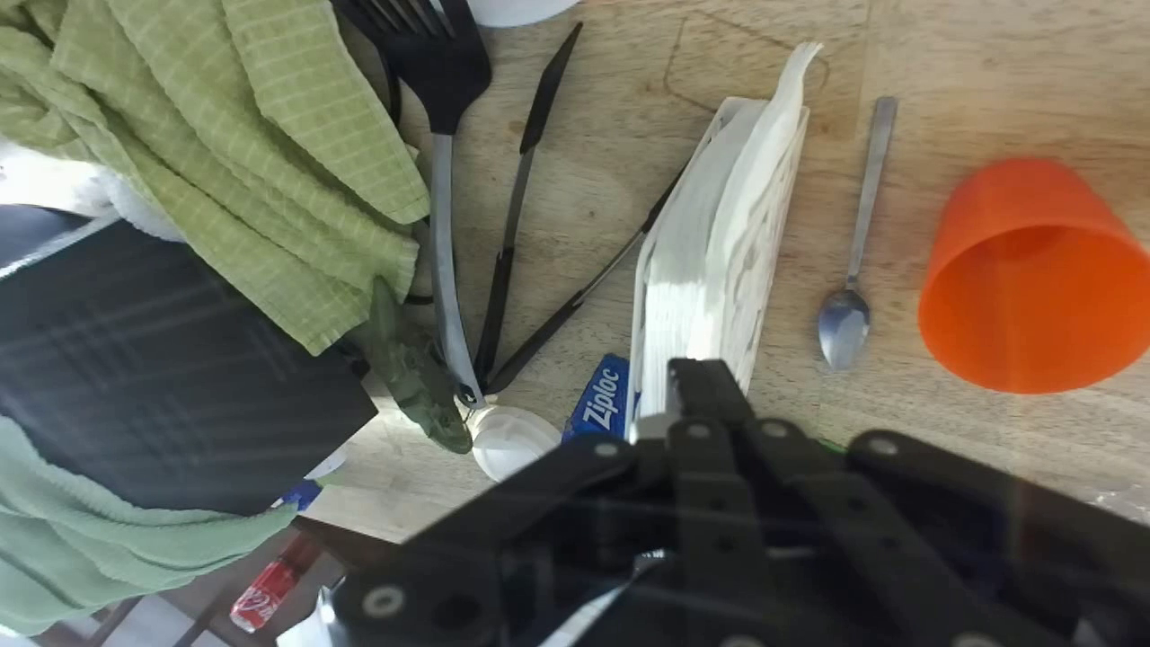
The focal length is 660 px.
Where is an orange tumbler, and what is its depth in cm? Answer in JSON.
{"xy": [1025, 201], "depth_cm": 24.5}
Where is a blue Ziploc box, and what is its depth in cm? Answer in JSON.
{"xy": [601, 396], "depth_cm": 42.6}
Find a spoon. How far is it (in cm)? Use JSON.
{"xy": [844, 327], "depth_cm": 36.1}
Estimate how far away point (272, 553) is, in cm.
133.0
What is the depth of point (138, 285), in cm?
41.3
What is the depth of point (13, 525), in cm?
41.2
